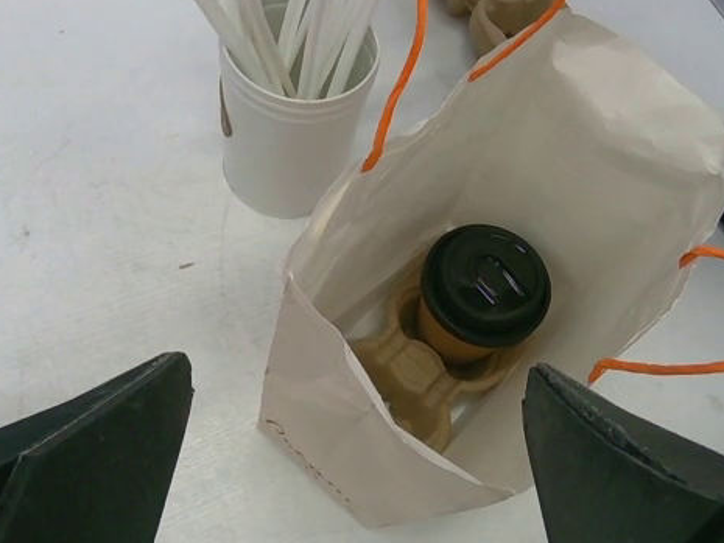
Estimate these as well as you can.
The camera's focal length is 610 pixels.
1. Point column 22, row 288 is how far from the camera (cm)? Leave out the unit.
46
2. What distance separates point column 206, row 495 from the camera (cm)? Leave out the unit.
43
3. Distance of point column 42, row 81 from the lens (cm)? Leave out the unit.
54
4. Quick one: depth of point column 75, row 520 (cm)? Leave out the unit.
9
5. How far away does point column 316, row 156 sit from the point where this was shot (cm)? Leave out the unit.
46
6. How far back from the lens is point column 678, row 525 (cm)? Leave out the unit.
7
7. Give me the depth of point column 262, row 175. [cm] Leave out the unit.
48
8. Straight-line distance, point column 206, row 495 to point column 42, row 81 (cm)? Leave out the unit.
38
